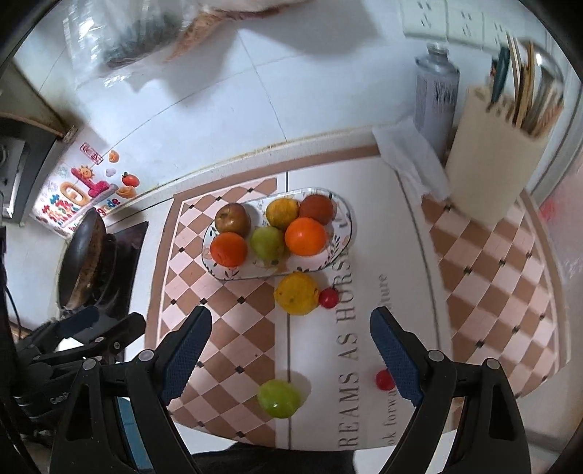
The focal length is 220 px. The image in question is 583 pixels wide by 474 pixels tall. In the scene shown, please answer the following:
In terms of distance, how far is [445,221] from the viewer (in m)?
0.33

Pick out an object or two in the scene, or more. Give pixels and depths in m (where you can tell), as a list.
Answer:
- metal can [435, 94]: 0.240 m
- small red tomato [329, 298]: 0.312 m
- yellow lemon [297, 294]: 0.292 m
- patterned oval plate [339, 242]: 0.350 m
- black wok [86, 260]
- beige utensil holder [492, 160]

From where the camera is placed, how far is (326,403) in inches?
10.47

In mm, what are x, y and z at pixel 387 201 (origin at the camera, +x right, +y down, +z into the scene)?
(176, -84, 376)

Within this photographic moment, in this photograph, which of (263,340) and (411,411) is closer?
(411,411)

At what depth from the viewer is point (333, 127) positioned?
0.42m

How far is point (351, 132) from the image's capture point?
0.42m

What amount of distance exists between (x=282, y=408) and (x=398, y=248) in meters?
0.29

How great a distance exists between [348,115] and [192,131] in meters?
0.33

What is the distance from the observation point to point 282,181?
1.534ft

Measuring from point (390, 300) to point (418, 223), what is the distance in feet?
0.47

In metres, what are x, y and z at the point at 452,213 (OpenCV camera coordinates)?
(0.293, -0.062, 0.325)

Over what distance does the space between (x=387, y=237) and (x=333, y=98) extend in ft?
0.90

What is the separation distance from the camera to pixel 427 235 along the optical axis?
0.33 m

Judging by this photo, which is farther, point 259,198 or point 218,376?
point 259,198

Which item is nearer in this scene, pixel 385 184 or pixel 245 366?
pixel 245 366

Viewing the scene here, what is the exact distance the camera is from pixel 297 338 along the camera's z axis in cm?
32.3

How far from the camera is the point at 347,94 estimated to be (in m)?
0.34
